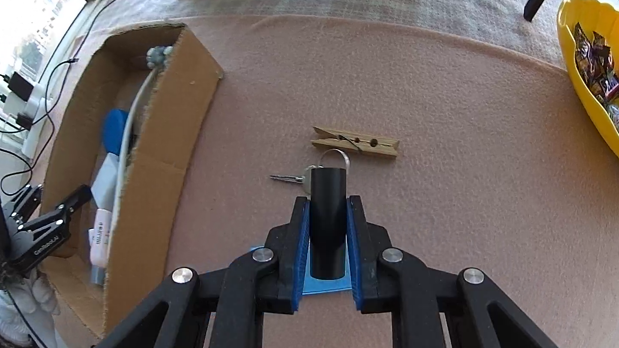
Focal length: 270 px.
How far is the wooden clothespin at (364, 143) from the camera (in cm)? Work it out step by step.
Physical span ≈ 5.4 cm
Opposite edges: (320, 137), (397, 149)
Span in pixels = √((397 - 320)² + (149 - 137)²) = 78 px
Depth = focal length × physical span / span in pixels = 270 × 5.4 / 78 = 18.7 cm
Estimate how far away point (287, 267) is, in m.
0.07
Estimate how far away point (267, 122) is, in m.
0.20
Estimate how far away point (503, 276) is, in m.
0.13
